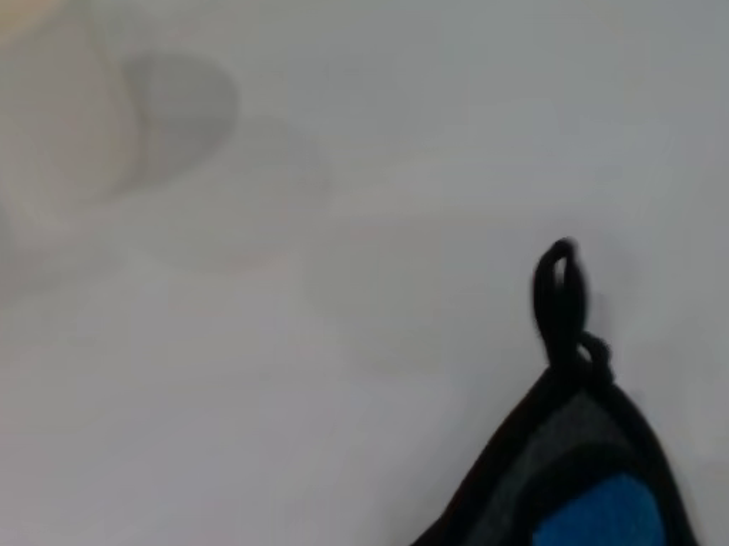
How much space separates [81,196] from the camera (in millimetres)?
314

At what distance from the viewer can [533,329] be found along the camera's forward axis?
264 mm

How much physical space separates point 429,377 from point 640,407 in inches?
2.38

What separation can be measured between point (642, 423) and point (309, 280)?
113mm

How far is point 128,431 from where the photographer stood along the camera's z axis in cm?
26.2

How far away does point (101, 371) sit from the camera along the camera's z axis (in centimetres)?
27.6

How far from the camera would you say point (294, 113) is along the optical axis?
1.081 ft

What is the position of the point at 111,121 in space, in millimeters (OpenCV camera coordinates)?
(-88, -53, 305)

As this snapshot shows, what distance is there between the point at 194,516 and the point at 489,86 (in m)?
0.19

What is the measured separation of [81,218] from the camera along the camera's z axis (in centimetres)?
31.4

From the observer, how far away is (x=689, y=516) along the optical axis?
22.7 cm

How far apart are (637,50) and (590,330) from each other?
0.402 feet

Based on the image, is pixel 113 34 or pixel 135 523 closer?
pixel 135 523

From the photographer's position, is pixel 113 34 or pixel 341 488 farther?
pixel 113 34

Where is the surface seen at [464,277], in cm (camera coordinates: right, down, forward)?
(3.2, 0.2, 27.8)

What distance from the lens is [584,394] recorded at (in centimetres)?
24.5

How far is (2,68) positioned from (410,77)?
146 mm

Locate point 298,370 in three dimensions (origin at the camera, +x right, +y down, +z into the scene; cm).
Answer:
(-2.1, 3.0, 26.6)

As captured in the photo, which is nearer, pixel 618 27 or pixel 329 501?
pixel 329 501

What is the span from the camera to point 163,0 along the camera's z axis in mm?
378

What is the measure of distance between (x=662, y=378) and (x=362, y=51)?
0.17 metres
